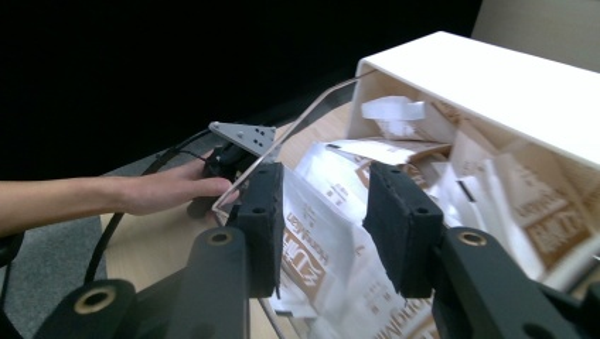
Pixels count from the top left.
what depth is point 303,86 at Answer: ~856 mm.
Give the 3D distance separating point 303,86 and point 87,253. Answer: ~1117 mm.
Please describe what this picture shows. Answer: Black gripper fingers are positioned before an open white box of white packets with brown print, while a person's hand holds a dark device with a metal plate on the left.
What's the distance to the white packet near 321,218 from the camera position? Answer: ~160 mm.
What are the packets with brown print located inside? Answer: Inside a white box.
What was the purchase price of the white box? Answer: The purchase price of the white box cannot be determined from the photo.
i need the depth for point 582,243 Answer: ~126 mm.
